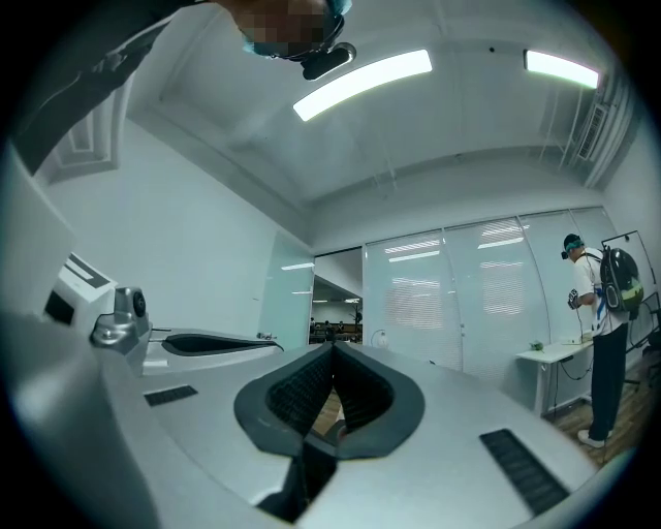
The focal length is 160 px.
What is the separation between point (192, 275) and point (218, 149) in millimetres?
1794

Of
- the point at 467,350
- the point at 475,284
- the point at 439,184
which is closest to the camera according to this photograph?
the point at 467,350

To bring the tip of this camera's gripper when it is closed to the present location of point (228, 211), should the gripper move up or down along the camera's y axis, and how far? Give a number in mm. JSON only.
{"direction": "up", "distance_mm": 656}

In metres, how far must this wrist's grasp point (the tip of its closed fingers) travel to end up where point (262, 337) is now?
1.932

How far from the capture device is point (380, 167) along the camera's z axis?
2.111 meters

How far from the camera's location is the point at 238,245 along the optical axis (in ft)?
5.290

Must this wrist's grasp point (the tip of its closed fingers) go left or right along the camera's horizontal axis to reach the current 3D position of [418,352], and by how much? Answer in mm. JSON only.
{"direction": "right", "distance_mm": 933}

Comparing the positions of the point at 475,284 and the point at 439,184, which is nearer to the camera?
the point at 475,284

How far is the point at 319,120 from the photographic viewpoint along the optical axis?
61.41 inches

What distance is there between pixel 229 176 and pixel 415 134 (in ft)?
8.377

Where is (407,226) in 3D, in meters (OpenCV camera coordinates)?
(1.034, -0.516, 1.997)

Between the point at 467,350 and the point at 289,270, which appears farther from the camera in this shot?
the point at 289,270

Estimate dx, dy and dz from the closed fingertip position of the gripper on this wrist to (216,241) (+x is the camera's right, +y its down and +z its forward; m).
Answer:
(-1.203, -0.295, 1.306)

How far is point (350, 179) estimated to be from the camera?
2.388m

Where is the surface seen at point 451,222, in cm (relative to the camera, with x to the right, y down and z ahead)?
(151.3, -52.7, 166.2)

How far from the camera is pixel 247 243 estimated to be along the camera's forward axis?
171.1cm

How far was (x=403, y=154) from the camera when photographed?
72.08 inches

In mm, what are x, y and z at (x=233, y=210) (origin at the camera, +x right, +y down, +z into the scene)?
(-1139, -628, 1591)

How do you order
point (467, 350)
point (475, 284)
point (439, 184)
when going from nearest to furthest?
point (467, 350), point (475, 284), point (439, 184)

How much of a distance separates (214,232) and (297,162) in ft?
5.416

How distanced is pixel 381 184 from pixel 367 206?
0.442m

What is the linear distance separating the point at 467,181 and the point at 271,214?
3.011 meters

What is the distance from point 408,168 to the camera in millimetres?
2146

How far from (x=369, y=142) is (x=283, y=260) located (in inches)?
79.80

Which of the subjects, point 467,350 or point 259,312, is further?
point 259,312

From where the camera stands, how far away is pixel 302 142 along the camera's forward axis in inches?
73.09

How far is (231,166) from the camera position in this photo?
5.953ft
